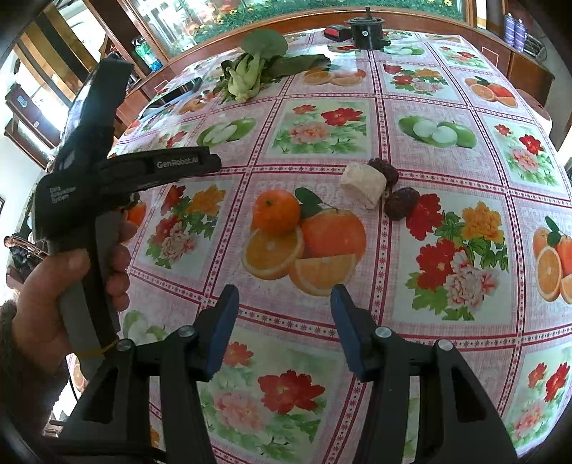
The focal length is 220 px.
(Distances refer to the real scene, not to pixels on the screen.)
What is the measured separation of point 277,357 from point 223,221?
117 mm

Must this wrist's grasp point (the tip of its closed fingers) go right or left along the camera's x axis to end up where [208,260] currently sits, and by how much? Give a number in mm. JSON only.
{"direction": "left", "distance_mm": 63}

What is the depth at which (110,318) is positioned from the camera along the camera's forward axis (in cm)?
10.6

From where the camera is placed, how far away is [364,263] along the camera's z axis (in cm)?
13.7

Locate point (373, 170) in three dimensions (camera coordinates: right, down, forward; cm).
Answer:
(5.9, -4.3, 13.2)

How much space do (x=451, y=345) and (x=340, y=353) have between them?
7.2cm

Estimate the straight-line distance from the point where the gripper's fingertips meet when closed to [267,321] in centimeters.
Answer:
2.6

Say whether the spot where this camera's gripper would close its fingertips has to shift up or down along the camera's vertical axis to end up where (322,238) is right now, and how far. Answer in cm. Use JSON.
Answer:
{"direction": "up", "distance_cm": 3.4}

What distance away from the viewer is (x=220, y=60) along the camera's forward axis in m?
0.408

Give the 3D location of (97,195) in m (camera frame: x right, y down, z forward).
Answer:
(-0.094, -0.020, 0.081)

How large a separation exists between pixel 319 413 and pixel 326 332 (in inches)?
2.22

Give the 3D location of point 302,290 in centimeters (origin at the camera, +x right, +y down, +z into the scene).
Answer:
(1.2, 3.6, 14.2)

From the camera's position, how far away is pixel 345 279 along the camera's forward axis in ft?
0.447

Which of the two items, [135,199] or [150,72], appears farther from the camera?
[150,72]

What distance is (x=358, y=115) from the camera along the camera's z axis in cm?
19.2

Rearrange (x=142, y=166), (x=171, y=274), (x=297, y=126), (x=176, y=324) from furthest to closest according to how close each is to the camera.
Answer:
(x=297, y=126), (x=171, y=274), (x=176, y=324), (x=142, y=166)

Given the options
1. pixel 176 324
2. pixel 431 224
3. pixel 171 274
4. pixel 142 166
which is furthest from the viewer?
pixel 171 274

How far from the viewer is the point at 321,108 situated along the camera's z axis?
0.211 m

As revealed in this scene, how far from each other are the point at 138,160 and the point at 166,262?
0.385 feet

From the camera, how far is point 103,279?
0.343 feet

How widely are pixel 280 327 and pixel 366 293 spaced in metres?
0.059

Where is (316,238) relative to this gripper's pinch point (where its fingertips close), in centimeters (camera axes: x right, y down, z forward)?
(2.2, -3.4, 2.4)

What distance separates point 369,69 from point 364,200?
24.2 cm

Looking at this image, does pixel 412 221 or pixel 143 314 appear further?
pixel 143 314

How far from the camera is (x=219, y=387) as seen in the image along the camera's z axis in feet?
0.415

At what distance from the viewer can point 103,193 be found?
84 millimetres

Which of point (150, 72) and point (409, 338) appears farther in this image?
point (150, 72)
